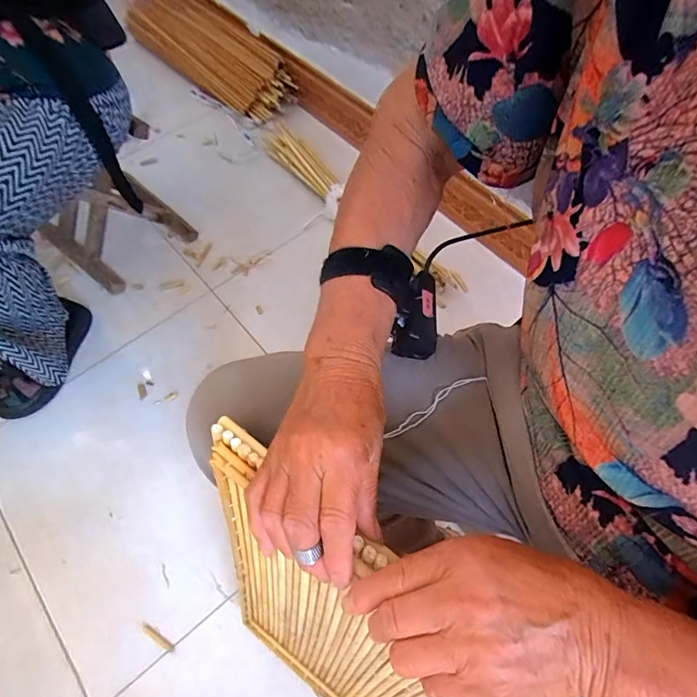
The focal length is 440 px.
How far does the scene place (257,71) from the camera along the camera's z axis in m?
1.03

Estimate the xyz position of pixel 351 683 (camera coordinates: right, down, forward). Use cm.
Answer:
(0.4, 43.7, 54.8)

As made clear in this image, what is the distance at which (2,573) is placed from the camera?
0.64 metres

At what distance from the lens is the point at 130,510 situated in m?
0.68

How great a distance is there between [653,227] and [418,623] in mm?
213

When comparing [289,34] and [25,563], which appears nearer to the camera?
[25,563]

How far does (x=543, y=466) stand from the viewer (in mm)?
308

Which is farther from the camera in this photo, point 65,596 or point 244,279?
point 244,279

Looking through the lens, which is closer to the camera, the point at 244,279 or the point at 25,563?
the point at 25,563

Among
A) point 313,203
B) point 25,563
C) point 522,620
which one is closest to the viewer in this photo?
point 522,620

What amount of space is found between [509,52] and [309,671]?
26.60 inches

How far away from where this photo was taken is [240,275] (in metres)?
0.90

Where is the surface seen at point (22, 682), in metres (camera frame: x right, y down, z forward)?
(-0.440, 0.452, 0.576)

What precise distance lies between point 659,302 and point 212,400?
30.4 cm

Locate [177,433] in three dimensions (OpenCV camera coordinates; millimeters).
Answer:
(-291, 147, 747)

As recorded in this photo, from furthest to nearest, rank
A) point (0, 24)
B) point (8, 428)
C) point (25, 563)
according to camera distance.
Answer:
point (8, 428) > point (25, 563) > point (0, 24)

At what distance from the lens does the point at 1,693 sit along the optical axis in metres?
0.57

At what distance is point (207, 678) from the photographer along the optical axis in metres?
0.58

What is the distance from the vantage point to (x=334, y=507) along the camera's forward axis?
0.787ft

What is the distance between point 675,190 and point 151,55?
1283 mm

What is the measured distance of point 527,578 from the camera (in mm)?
209

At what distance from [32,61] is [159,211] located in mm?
327

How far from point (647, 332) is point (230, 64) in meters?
1.12
